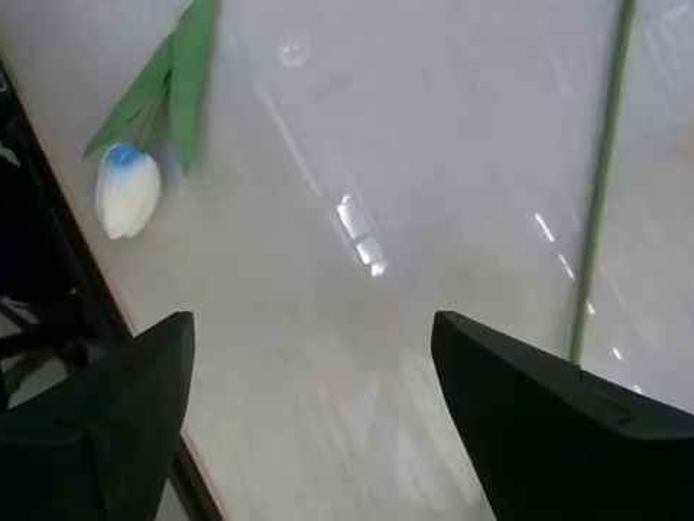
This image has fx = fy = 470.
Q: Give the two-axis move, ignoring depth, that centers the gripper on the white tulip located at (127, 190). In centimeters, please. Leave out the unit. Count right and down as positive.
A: -9.2, -0.2
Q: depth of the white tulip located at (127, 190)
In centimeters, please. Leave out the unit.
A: 24.7
